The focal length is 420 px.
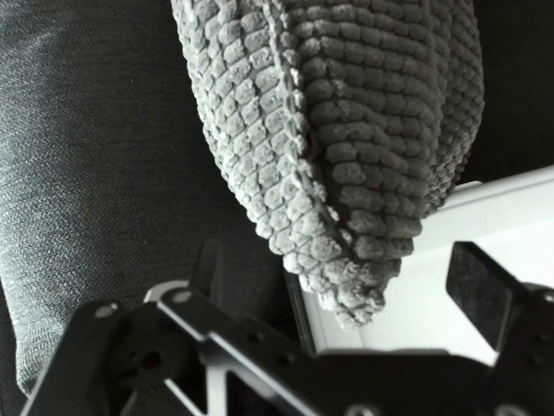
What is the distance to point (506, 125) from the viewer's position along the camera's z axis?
59.9 centimetres

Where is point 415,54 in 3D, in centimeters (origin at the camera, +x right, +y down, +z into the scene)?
(7.1, -7.9, 22.3)

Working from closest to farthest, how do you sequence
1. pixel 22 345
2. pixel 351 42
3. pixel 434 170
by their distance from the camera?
pixel 351 42
pixel 22 345
pixel 434 170

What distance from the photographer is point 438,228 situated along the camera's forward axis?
19.51 inches

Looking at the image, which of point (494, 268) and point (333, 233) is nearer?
point (494, 268)

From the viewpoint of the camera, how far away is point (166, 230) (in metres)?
0.333

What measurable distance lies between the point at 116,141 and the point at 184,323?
266 millimetres

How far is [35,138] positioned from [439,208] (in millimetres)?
417

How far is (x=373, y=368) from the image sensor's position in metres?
0.092

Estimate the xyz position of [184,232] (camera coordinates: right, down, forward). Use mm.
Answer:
(-76, 20, 343)

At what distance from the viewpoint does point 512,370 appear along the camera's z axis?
0.271ft

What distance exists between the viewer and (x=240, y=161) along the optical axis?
204mm

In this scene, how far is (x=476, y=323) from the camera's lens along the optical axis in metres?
0.143

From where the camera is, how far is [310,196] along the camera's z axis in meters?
0.175

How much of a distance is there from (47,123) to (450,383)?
33.0cm

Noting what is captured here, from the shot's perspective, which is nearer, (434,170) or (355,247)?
(355,247)

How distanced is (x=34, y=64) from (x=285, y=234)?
27.7cm

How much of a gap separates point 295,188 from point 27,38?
0.297m

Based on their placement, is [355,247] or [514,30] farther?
[514,30]

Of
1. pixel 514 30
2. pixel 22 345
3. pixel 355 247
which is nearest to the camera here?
pixel 355 247

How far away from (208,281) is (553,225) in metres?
0.467

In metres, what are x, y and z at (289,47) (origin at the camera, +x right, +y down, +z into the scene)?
(0.005, -0.070, 0.186)

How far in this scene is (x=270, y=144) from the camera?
190 mm
